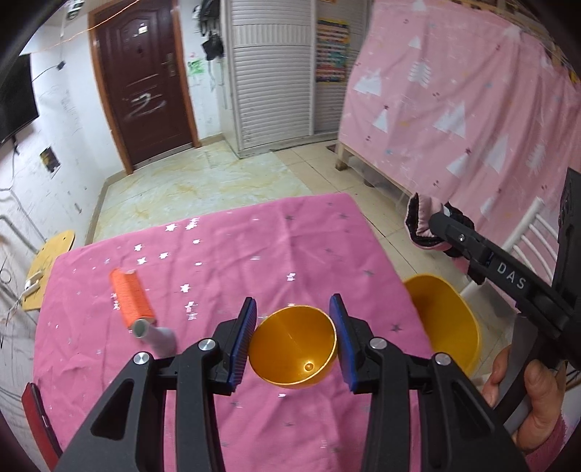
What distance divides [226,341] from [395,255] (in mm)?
1276

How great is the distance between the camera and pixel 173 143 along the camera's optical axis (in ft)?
6.494

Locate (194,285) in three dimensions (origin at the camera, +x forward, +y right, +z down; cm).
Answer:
(24.1, -11.4, 4.4)

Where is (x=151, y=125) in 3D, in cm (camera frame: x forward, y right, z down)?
(169.7, -143.7, -124.6)

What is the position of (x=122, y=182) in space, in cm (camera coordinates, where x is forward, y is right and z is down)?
(176.5, -176.6, -67.7)

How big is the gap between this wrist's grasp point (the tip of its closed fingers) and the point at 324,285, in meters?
0.118

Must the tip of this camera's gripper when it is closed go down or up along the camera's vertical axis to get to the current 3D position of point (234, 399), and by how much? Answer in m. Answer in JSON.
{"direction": "down", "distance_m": 0.104}

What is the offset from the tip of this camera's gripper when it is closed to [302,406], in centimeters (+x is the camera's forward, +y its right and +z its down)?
(3.1, 1.0, 10.6)

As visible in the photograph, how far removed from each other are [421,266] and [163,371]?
134.6 centimetres

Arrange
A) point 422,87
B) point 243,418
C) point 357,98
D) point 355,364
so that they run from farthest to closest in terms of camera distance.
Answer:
1. point 357,98
2. point 422,87
3. point 243,418
4. point 355,364

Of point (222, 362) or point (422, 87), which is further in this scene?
point (422, 87)

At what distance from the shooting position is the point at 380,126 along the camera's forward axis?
3.857 ft

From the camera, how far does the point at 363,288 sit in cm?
23.9

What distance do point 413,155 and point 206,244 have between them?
1247 mm

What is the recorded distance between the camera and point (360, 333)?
3.34 inches

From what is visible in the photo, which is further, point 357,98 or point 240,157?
point 240,157

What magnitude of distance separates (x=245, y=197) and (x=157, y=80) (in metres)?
1.585

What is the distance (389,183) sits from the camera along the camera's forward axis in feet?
4.487

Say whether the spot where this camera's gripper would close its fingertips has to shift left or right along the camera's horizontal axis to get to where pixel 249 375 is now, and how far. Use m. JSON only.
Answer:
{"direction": "left", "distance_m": 0.039}

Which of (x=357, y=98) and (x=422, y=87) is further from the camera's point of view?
(x=357, y=98)

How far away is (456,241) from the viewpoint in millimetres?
125

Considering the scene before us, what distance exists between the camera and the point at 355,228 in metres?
0.296

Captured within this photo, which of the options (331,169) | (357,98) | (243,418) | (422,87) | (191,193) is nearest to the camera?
(243,418)

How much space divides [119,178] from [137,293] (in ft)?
8.089

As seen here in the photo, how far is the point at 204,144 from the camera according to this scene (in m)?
2.123

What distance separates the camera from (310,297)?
0.234m

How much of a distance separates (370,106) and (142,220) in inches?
70.62
